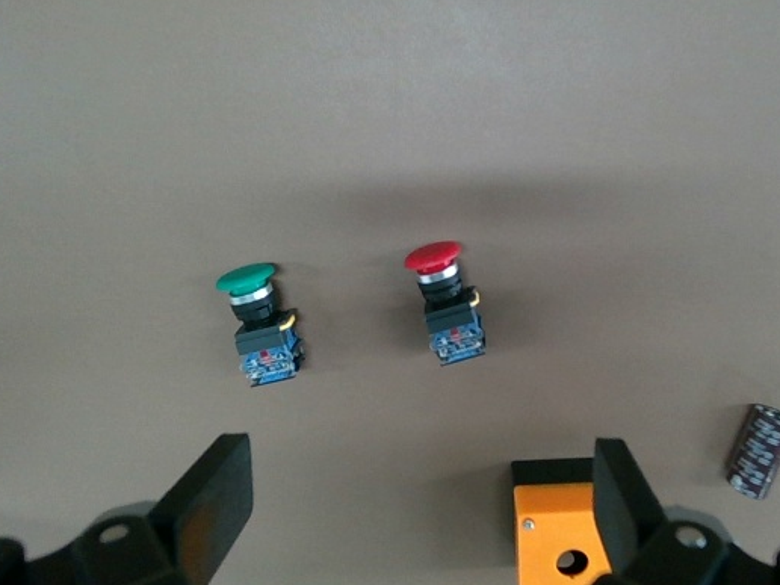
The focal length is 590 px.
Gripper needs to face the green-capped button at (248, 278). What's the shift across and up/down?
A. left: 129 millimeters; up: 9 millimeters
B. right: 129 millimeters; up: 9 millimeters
A
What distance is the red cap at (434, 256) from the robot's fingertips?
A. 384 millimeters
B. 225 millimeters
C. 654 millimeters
B
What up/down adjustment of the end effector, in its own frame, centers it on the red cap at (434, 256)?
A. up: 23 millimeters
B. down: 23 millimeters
A
